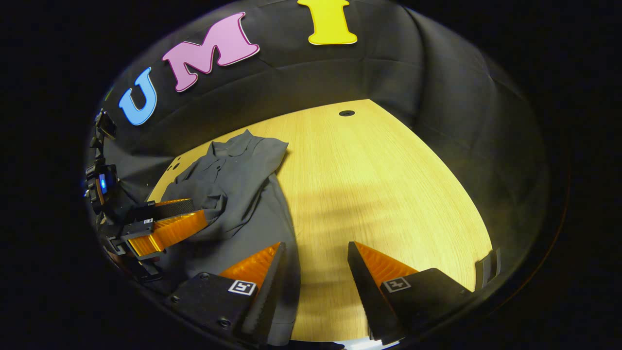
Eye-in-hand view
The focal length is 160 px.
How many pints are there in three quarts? There are six pints in three quarts.
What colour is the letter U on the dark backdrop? The letter U is light blue.
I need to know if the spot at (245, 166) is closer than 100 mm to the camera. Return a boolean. false
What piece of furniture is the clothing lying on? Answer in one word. Table
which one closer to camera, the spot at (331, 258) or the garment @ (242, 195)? the spot at (331, 258)
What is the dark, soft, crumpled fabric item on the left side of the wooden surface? It is a dark grey shirt with a collar.
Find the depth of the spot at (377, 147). 320 mm
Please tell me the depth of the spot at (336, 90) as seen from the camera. 505 mm
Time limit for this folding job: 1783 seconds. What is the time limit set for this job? 1783 seconds
